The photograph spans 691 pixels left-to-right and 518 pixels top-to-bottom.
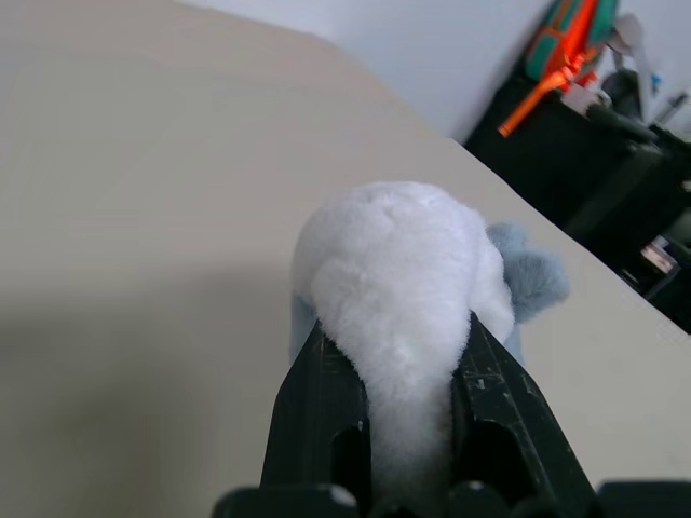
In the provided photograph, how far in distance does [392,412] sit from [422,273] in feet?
0.077

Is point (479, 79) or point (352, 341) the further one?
point (479, 79)

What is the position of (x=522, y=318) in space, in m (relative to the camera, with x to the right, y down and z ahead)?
(0.047, 0.015, 0.112)

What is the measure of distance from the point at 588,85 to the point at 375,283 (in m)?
1.088

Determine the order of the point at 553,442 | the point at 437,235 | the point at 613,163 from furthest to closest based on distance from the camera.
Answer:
the point at 613,163, the point at 437,235, the point at 553,442

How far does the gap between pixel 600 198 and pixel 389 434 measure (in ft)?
3.380

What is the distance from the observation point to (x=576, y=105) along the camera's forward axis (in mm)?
889

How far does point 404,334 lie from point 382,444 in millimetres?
17

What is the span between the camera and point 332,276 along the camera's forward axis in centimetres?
7.7

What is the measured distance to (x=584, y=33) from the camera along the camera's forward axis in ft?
2.866

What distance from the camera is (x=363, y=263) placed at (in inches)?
2.95

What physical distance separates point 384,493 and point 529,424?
0.023 m

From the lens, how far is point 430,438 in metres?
0.063

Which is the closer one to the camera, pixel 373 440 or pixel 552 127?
pixel 373 440

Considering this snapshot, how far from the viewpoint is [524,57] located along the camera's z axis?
0.976m

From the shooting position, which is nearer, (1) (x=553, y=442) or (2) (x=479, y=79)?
(1) (x=553, y=442)

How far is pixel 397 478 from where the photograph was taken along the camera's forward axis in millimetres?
62

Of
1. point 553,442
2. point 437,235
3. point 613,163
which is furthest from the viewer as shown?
point 613,163

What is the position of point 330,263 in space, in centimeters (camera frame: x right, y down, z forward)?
(-0.3, 0.0, 7.9)

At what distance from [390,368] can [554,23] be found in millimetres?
1086

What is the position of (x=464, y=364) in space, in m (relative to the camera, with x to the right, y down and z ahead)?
(0.019, 0.016, 0.067)

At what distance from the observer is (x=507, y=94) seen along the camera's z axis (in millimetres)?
991

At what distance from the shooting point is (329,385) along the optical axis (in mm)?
63
